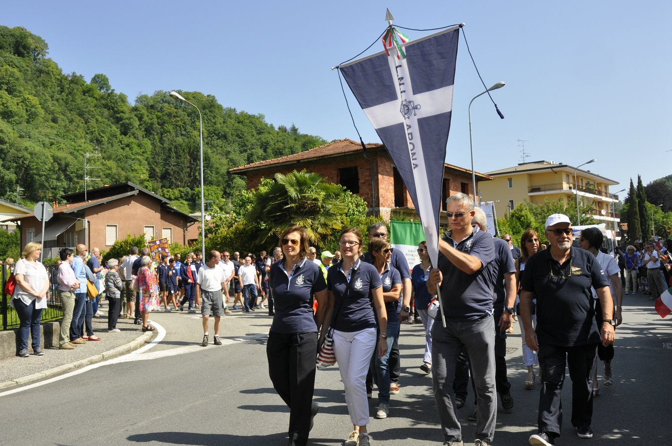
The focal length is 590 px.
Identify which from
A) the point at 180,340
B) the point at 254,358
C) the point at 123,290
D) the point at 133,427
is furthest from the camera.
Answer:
the point at 123,290

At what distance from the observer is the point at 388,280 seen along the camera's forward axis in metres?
6.49

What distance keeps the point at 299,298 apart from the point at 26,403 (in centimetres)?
412

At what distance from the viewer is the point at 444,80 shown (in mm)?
4761

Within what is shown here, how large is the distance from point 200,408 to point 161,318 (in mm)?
11161

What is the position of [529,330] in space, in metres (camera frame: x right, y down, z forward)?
(1.70, 0.94, 5.19)

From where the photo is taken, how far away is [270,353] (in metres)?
5.03

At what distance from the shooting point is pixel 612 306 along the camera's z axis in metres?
5.10

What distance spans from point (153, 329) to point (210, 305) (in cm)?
309

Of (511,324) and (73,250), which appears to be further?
(73,250)

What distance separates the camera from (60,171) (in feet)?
261

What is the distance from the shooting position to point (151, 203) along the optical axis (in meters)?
45.6

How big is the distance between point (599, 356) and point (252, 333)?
866cm

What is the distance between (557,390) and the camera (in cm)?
485

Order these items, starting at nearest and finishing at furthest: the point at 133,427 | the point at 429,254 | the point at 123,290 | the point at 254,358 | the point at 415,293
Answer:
the point at 429,254
the point at 133,427
the point at 415,293
the point at 254,358
the point at 123,290

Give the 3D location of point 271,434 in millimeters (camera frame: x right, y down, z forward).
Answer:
(-588, 1940, 5411)

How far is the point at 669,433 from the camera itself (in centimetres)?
513

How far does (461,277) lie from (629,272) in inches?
870

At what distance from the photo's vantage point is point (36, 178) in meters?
78.1

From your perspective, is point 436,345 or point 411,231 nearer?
point 436,345

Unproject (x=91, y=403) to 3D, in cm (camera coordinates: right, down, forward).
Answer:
(-283, 209, 682)

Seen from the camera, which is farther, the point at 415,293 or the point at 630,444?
the point at 415,293

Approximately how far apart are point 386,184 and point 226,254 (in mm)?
18852
